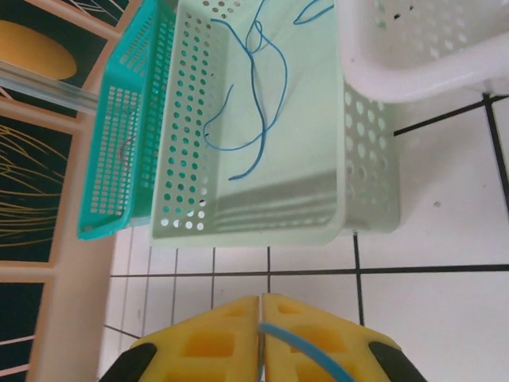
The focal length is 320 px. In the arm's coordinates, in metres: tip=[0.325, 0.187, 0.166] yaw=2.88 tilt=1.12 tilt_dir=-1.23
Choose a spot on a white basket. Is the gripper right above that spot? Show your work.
White basket: pixel (407, 51)
Spot straight below the gripper: (457, 309)
Gap right in the picture ~ 0.011 m, after correcting for the viewing angle (in raw pixels, the point is left of the landing spot)
Gap up in the picture ~ 0.187 m
Picture right, in the arm's axes = (cos(yaw), sin(yaw)) = (cos(2.88), sin(2.88)) = (-0.966, 0.259)
Picture up, in the arm's axes = (-sin(yaw), cos(yaw)) = (-0.259, -0.966)
Move = gap right * picture right + gap up * picture up = 0.011 * (-0.966, 0.259) + 0.187 * (-0.259, -0.966) = (-0.059, -0.178) m
Target = tip + move = (0.325, 0.187) + (-0.059, -0.178) = (0.266, 0.009) m
Distance to move = sqrt((-0.059)**2 + (-0.178)**2) = 0.188 m
Lined up (within 0.02 m)? 0.188 >= 0.02, so no
